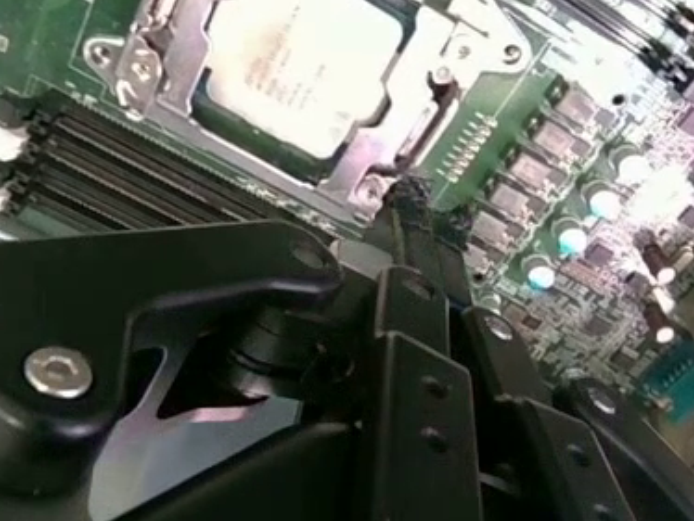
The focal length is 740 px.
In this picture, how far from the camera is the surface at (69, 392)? 70 millimetres
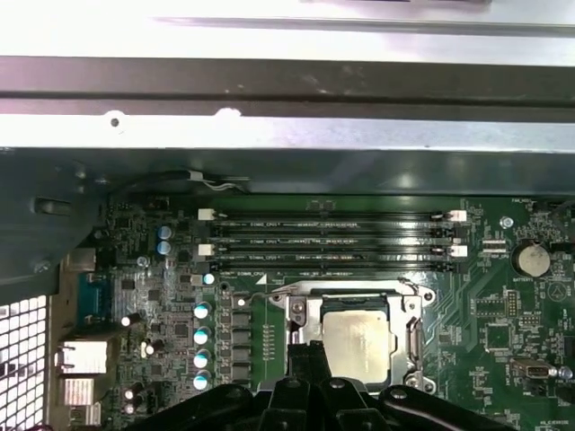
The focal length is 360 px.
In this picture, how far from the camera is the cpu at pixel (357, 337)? 211 millimetres
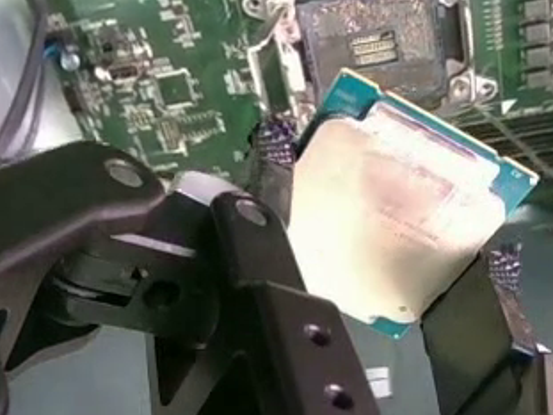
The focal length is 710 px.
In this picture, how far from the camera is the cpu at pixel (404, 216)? 142 millimetres
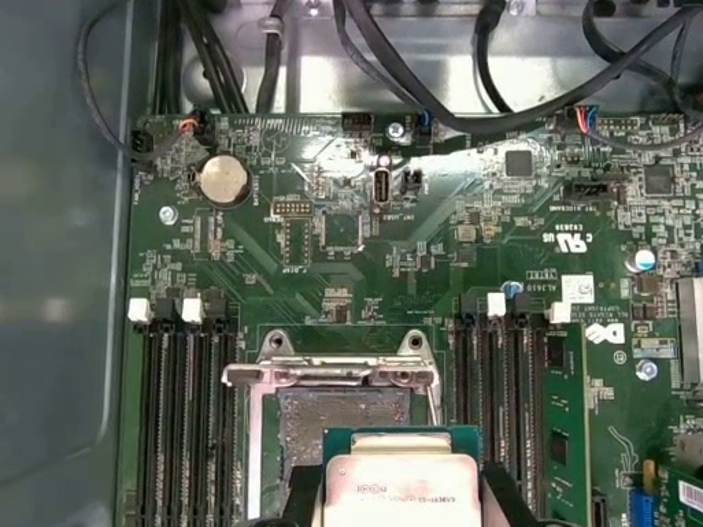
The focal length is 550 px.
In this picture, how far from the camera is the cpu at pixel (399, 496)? 147 millimetres
